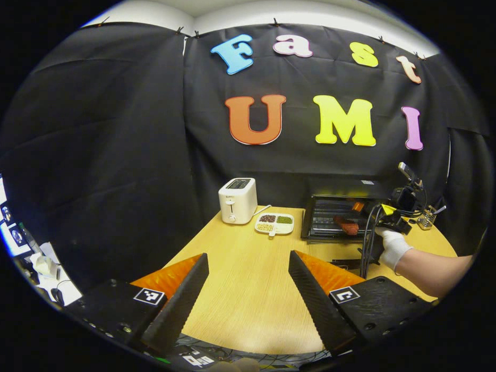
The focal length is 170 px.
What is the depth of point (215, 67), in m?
0.71
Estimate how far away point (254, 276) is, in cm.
40.1
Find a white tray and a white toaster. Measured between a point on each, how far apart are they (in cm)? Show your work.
White tray: at (276, 227), depth: about 61.2 cm
White toaster: at (238, 203), depth: about 64.0 cm
Gap in the image plane: about 17.4 cm
Depth gap = 64.0 - 61.2 = 2.8 cm
Straight-line distance = sqrt(gap in the image plane^2 + depth gap^2) = sqrt(17.4^2 + 2.8^2) = 17.6 cm
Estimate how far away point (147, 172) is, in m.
0.67
